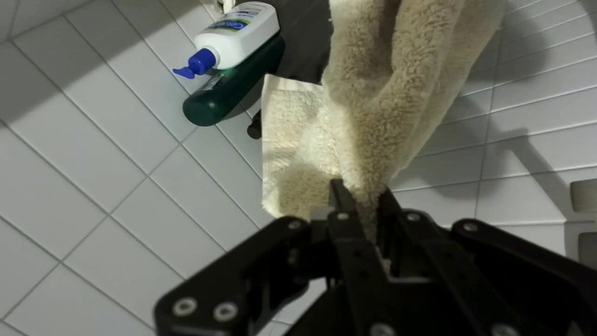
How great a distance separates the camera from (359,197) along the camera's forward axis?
5.78 inches

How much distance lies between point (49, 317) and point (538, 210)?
0.541 m

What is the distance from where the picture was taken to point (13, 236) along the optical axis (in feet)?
1.228

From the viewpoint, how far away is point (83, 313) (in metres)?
0.408

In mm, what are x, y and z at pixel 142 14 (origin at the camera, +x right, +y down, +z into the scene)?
(-239, -234, 522)

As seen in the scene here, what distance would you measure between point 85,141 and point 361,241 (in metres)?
0.451

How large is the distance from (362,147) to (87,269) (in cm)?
41.6

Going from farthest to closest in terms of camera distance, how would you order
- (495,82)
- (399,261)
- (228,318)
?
1. (495,82)
2. (399,261)
3. (228,318)

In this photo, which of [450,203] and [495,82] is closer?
[450,203]

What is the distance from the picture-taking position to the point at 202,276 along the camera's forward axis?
0.093 m

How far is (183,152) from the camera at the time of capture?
53.4cm

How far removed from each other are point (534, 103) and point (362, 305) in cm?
51.0

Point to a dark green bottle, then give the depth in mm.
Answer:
[228, 88], 511 mm

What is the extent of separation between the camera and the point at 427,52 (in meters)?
0.134

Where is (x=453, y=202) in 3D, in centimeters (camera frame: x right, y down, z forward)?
(19.2, 4.2, 42.6)

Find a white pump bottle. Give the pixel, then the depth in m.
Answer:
(244,32), 0.522 m

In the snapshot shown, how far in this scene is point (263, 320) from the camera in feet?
0.330

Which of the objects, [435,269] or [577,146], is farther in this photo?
[577,146]

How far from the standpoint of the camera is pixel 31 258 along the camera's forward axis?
382 millimetres
